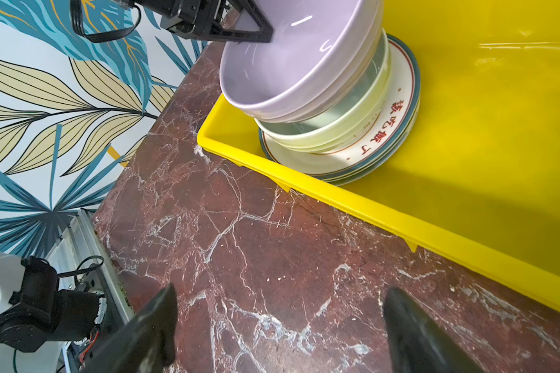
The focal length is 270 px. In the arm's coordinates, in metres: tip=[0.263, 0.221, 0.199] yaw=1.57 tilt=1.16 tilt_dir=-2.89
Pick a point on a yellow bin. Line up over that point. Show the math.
Yellow bin: pixel (517, 182)
Going straight down, the gripper lands at: (385, 330)
Error right in the image ≈ 0.132 m
Error up in the image ≈ 0.091 m
Image right, in the arm's axes = (cos(yaw), sin(yaw)) = (cos(1.57), sin(1.57)) = (0.001, 1.000)
Image up, in the arm's axes = (-sin(yaw), cos(yaw)) = (-1.000, 0.001)
Move = error right · image right + error up · image up = 0.132 · (0.001, 1.000) + 0.091 · (-1.000, 0.001) = (-0.091, 0.132) m
New position = tip + move = (0.263, 0.221) + (-0.091, 0.132) = (0.172, 0.353) m
Distance to move = √((-0.091)² + 0.132²) = 0.160 m
Lined up before moving (within 0.02 m)? 0.160 ≥ 0.02, so no
